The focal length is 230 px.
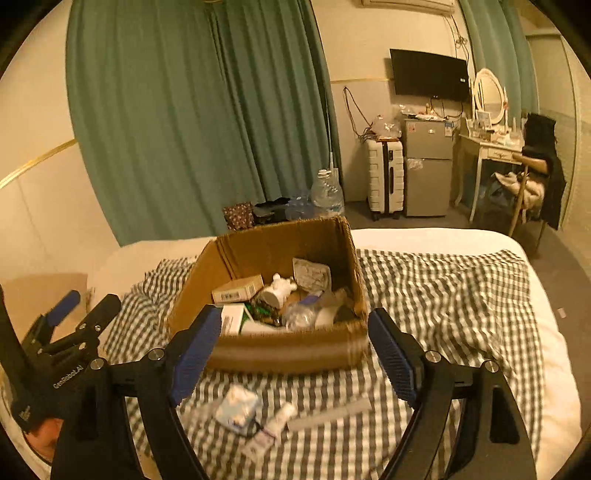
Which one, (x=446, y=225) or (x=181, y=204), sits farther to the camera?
(x=446, y=225)

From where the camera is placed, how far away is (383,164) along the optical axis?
1497mm

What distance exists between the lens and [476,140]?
1.196 metres

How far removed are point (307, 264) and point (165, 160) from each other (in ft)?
3.880

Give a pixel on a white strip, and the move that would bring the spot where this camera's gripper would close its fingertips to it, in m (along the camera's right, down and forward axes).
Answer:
(332, 413), offset (0.052, 0.201, 0.130)

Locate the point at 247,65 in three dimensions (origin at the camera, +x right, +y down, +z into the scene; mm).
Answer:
(-450, -1707, 1601)

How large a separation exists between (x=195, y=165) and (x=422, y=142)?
1.612 meters

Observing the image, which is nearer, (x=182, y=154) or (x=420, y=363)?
(x=420, y=363)

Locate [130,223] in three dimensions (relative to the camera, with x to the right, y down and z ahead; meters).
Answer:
(-0.825, -0.118, 0.921)

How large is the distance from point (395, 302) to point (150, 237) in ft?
3.912

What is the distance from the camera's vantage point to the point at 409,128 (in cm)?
131.7

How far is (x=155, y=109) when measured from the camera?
966 millimetres

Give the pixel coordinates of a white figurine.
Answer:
[279, 290]

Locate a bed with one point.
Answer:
[546, 332]

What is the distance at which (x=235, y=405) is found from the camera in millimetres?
268

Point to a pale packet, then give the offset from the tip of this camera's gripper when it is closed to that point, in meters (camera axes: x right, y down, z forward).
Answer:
(238, 406), offset (-0.084, 0.195, 0.137)

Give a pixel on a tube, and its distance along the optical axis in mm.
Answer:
[279,419], 263 mm

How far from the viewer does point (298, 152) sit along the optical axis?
205.5cm

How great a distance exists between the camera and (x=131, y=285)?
0.586 meters

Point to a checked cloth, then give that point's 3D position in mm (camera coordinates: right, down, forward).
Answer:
(443, 295), at (267, 87, 342)

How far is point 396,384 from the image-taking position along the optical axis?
0.078 metres

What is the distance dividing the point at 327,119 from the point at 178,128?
49.92 inches

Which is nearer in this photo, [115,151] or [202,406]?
[202,406]
